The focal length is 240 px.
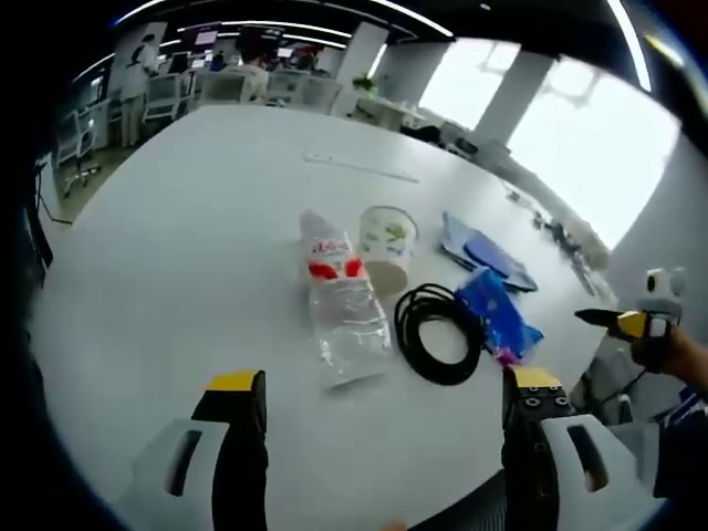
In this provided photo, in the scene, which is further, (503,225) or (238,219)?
(503,225)

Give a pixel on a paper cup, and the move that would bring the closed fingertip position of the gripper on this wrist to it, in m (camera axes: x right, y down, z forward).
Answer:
(387, 241), offset (0.014, -0.081, 0.107)

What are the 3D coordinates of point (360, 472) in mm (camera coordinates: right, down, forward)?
(-12, 149, 128)

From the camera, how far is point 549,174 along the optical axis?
1834 millimetres

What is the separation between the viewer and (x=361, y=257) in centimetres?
23.0

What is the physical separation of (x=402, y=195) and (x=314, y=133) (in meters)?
0.36

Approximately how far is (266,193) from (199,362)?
0.26 m

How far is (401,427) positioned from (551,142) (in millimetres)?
2878

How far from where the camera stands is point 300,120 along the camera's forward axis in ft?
2.18

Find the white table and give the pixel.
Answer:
(165, 256)

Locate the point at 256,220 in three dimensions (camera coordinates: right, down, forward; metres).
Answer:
(-0.153, -0.066, 0.265)

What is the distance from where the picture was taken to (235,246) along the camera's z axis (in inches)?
8.92

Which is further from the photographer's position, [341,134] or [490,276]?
[341,134]

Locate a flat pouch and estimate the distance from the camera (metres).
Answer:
(486, 250), 0.406 metres

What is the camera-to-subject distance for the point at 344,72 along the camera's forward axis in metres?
3.50

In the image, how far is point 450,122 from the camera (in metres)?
2.47

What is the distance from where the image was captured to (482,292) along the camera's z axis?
291mm

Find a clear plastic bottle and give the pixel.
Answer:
[343,302]

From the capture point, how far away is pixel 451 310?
0.27 meters

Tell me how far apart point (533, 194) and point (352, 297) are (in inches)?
104.07

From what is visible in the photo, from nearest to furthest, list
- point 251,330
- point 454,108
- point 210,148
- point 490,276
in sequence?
point 251,330 < point 490,276 < point 210,148 < point 454,108

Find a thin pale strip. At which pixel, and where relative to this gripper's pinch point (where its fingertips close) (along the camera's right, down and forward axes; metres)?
[358,166], offset (-0.038, -0.292, 0.371)

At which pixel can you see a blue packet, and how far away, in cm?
(499, 316), 27.5 cm
